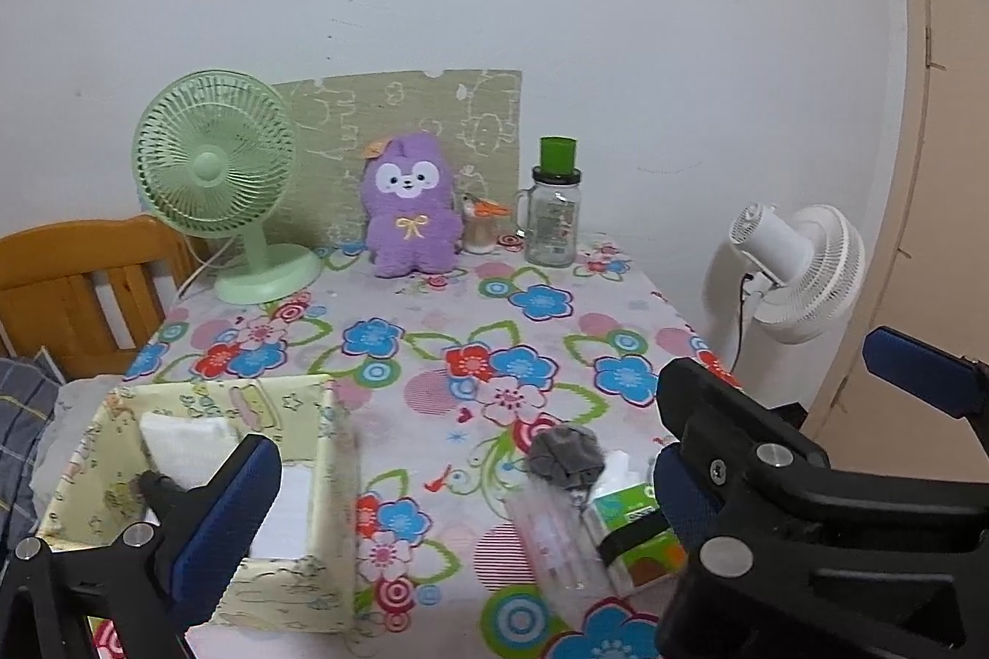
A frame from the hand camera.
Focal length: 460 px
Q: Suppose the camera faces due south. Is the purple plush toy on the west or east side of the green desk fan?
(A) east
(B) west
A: (B)
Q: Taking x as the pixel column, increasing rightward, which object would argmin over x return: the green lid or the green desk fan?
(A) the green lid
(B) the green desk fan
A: (B)
